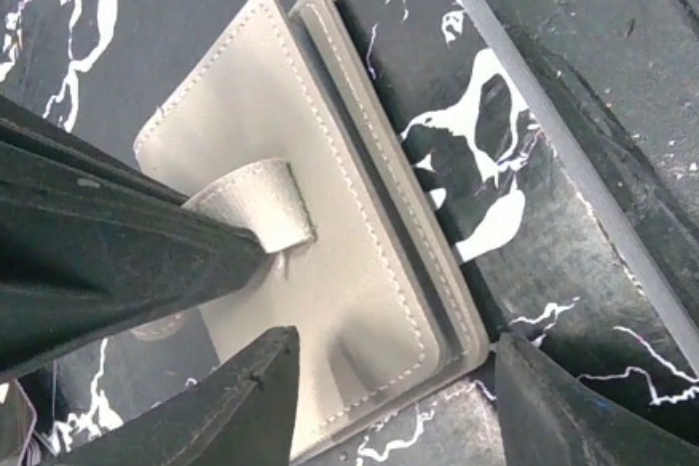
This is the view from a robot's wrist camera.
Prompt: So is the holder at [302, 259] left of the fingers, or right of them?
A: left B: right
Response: A

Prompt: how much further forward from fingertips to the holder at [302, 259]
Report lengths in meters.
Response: 0.029 m

